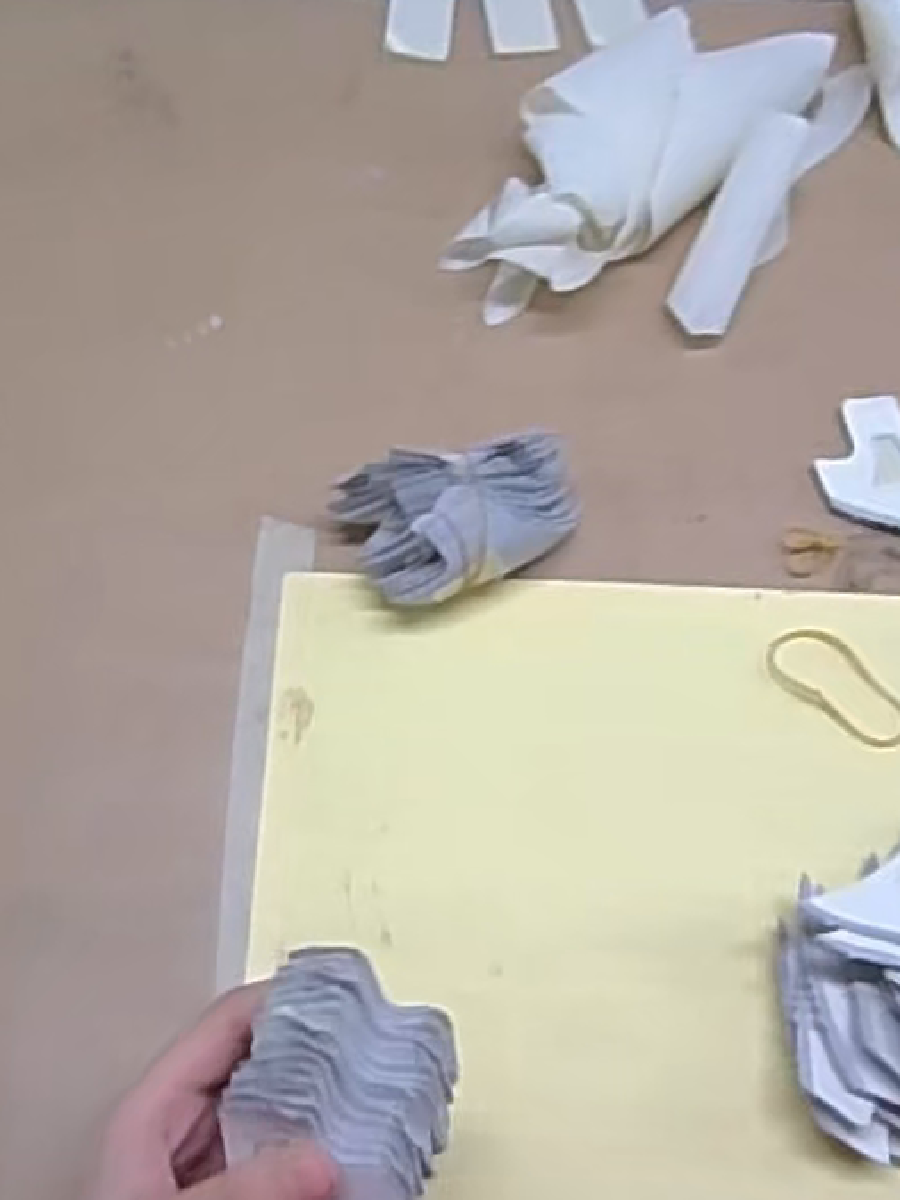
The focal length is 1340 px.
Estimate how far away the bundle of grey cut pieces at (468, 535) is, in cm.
51.9
